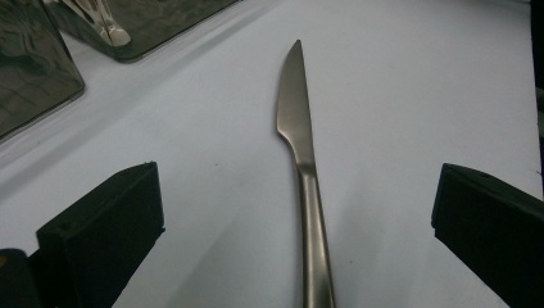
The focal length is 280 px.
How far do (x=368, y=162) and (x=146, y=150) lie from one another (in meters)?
0.123

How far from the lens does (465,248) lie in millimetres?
77

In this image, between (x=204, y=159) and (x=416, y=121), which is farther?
(x=416, y=121)

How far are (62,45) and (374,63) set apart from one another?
20.9 centimetres

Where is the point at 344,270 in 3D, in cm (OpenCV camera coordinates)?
(3.1, 5.0, 12.1)

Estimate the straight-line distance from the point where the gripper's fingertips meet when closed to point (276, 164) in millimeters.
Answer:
39

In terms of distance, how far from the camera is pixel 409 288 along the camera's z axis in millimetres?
119

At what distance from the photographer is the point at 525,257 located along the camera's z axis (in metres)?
0.061

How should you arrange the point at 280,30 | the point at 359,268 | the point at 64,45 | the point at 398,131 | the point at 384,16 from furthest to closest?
the point at 384,16 > the point at 280,30 > the point at 398,131 > the point at 64,45 > the point at 359,268

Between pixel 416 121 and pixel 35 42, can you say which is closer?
pixel 35 42

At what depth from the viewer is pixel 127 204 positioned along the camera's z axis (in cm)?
6.8

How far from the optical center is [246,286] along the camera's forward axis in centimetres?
11.2

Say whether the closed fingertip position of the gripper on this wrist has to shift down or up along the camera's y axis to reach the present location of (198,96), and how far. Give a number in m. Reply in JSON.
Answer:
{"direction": "up", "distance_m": 0.044}

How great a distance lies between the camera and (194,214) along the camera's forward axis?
129 mm

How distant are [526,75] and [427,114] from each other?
12.7 cm

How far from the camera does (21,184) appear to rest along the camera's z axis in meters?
0.129

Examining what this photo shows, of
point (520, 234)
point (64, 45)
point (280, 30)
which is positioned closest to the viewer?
point (520, 234)

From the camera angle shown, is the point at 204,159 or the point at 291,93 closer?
the point at 204,159

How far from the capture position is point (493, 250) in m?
0.069

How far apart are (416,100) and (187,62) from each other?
0.166 m

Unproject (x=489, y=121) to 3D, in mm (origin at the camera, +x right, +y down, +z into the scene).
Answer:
(153, -23, 195)

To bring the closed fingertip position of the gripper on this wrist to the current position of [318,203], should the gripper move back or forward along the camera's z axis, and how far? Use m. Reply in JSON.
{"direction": "forward", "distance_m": 0.022}

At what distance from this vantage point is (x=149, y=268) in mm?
113

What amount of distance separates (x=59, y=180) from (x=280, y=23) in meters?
0.203

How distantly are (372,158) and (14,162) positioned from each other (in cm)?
18.7

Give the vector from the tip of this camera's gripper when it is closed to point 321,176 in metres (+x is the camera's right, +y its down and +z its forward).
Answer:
(0.017, 0.005, 0.037)

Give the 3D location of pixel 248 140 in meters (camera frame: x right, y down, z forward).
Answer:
(-0.014, -0.008, 0.160)
